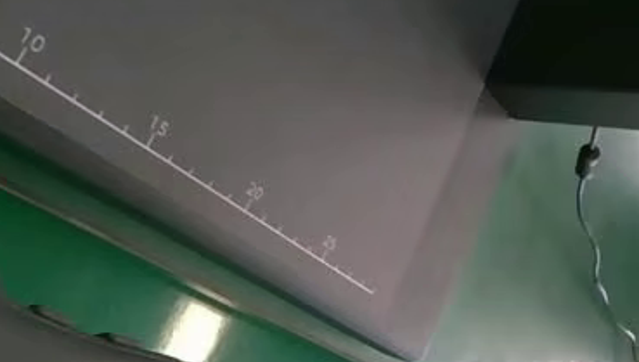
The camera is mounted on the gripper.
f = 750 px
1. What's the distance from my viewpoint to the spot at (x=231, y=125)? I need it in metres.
0.277 m
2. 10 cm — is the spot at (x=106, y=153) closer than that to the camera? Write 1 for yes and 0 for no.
0
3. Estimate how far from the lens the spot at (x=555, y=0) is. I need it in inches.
15.1 in
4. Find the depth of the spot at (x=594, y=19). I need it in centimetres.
36.2 cm
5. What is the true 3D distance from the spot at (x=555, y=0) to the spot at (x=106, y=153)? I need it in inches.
9.7 in
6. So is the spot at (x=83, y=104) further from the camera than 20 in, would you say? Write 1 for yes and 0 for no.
0
